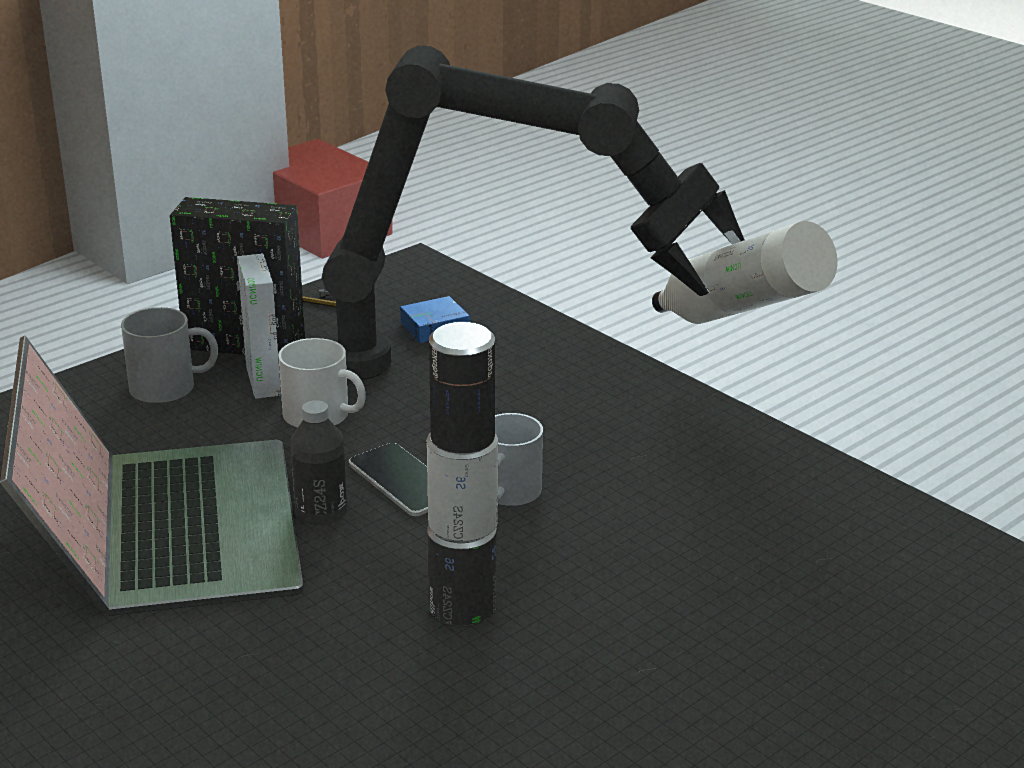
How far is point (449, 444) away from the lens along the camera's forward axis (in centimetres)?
164.2

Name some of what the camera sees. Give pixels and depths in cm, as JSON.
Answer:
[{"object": "laptop", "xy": [148, 507], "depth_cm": 193.1}, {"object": "can", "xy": [461, 579], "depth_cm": 172.3}]

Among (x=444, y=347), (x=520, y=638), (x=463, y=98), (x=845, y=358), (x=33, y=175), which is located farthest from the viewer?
(x=33, y=175)

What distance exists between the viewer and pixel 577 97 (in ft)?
6.65

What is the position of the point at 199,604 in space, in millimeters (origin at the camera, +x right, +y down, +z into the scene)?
(-344, 243, 1784)

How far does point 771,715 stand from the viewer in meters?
1.64

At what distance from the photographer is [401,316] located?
236.7 cm

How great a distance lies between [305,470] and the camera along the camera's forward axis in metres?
1.89

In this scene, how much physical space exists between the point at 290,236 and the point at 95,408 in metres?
0.35

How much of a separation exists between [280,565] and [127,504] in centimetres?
23.1

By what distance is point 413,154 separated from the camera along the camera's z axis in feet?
6.84

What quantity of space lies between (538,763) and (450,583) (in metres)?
0.24

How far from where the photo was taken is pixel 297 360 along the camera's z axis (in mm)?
2149

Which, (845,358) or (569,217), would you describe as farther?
(569,217)

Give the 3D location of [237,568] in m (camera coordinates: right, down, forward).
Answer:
(-0.309, 0.208, 1.828)

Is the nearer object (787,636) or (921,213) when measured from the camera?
(787,636)

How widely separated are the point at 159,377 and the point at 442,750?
0.78m

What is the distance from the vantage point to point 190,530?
1.89m
